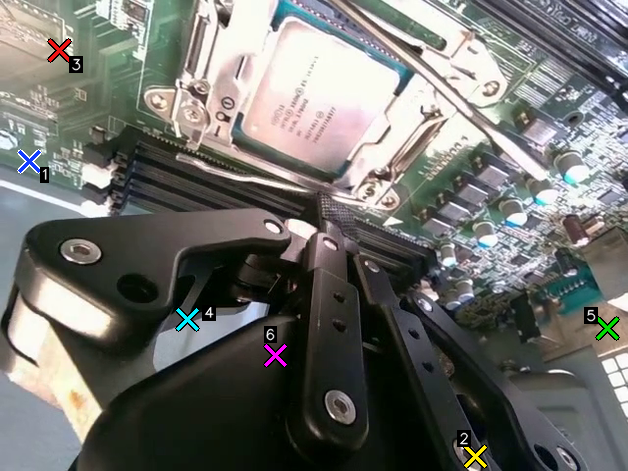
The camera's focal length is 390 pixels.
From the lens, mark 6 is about 8 centimetres away.
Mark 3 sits 12 centimetres from the camera.
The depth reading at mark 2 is 7 centimetres.
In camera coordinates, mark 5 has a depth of 17 centimetres.
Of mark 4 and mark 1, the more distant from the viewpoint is mark 1.
